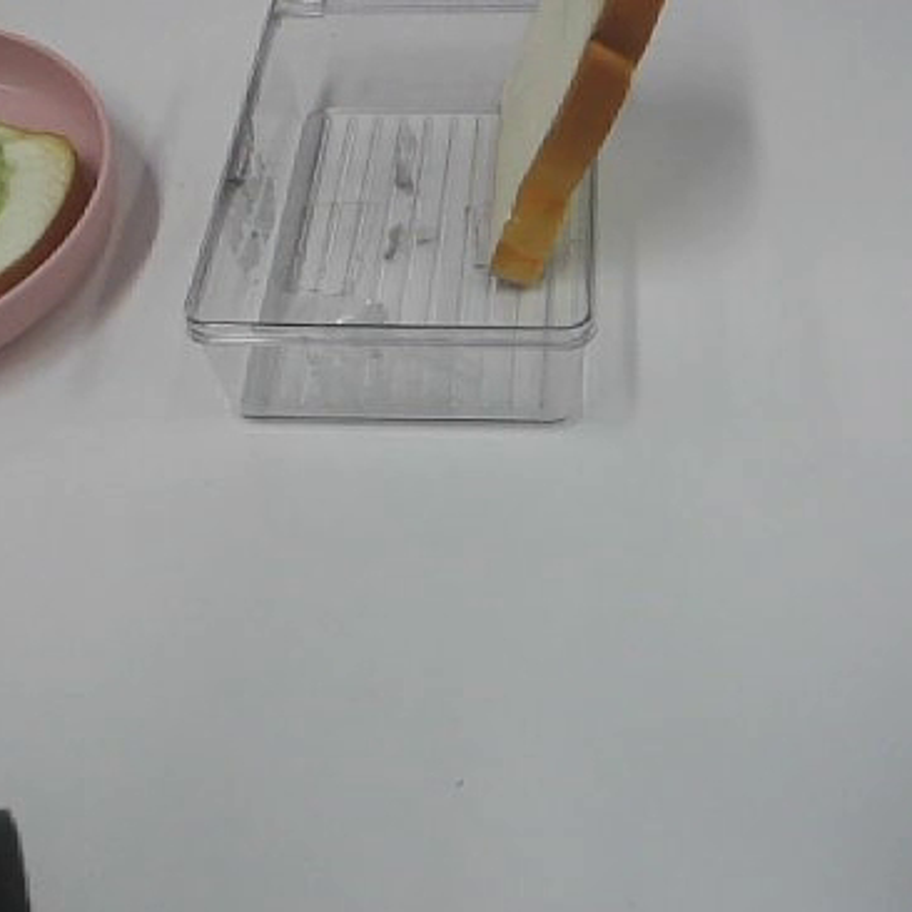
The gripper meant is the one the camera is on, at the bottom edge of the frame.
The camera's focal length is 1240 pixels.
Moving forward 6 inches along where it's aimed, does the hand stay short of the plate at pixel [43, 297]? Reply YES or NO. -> YES
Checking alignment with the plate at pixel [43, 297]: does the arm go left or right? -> left
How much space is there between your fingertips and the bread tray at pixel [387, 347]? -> 29.1 centimeters
